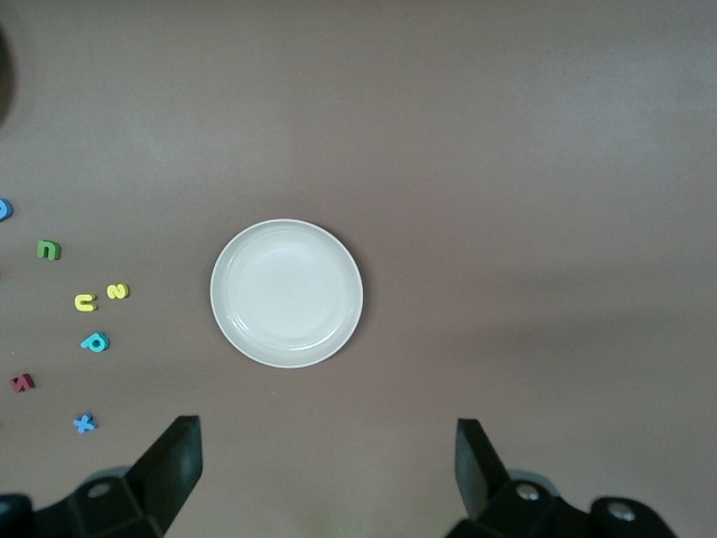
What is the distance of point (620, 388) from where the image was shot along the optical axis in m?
0.608

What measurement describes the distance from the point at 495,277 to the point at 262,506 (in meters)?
0.483

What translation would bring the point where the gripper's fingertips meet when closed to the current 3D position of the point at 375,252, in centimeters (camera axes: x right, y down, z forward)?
(3.0, -8.4, 41.3)

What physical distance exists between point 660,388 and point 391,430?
15.17 inches

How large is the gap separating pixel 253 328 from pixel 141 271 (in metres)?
0.170

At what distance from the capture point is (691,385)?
606mm

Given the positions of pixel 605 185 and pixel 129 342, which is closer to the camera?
pixel 605 185

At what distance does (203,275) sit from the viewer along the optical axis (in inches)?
23.04

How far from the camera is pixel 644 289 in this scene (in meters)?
0.582

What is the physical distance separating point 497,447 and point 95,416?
0.587m

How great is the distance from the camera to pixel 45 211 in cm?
57.1

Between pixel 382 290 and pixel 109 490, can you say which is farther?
pixel 382 290

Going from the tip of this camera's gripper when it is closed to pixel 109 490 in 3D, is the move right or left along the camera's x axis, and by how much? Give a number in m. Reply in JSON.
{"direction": "left", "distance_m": 0.052}

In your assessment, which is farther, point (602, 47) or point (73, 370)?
point (73, 370)

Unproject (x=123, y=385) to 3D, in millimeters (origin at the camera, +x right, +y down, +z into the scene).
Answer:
(-340, 164, 617)

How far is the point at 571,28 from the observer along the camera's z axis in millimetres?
524

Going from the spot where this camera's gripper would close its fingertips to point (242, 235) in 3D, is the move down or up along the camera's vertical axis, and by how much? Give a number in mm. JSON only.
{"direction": "up", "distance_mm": 104}

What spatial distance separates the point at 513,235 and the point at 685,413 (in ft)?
1.194

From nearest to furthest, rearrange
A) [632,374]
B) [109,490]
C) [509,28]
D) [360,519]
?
[109,490], [509,28], [632,374], [360,519]

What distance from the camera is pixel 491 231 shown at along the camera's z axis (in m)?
0.570

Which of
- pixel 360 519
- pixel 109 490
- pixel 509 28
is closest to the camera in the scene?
pixel 109 490

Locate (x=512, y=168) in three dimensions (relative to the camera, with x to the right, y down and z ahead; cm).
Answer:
(19.4, -13.1, 55.5)

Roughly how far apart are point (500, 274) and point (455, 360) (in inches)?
5.28

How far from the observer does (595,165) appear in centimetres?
55.3

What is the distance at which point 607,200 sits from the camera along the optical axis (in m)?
0.561

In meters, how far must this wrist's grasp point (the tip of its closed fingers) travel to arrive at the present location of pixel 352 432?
0.493

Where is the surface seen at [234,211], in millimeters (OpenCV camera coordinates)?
(-166, -78, 569)
